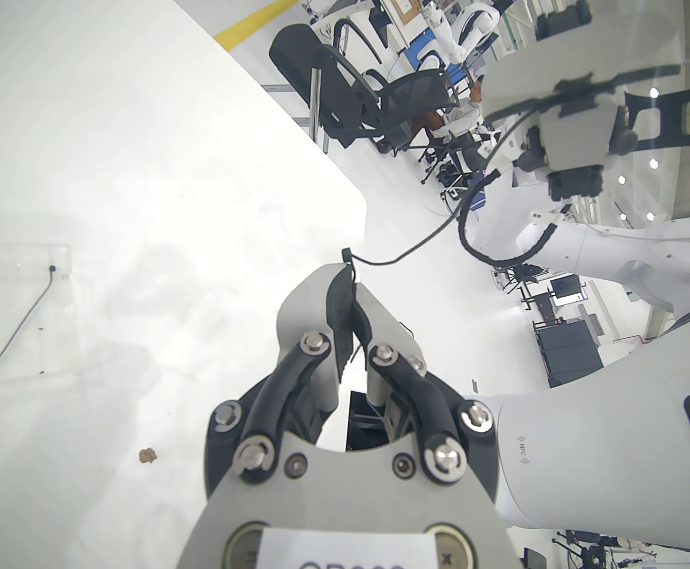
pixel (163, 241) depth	10 in
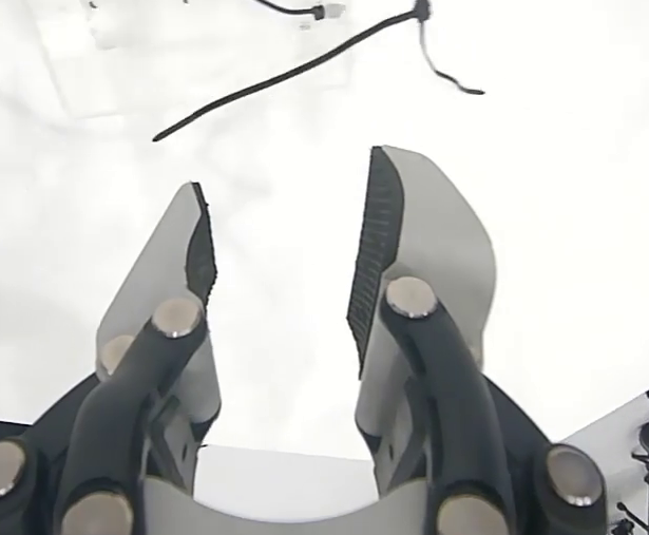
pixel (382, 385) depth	3 in
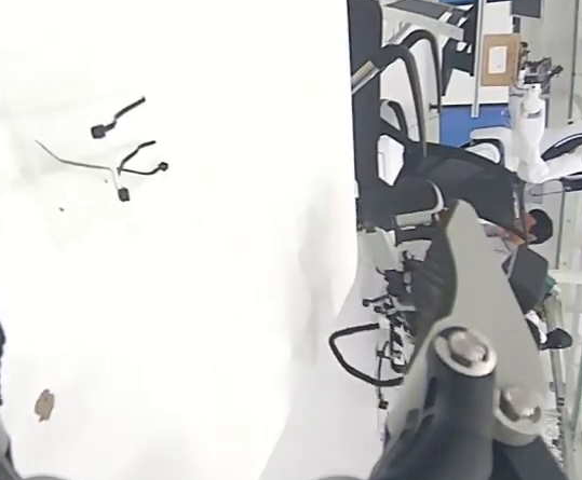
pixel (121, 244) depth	10 in
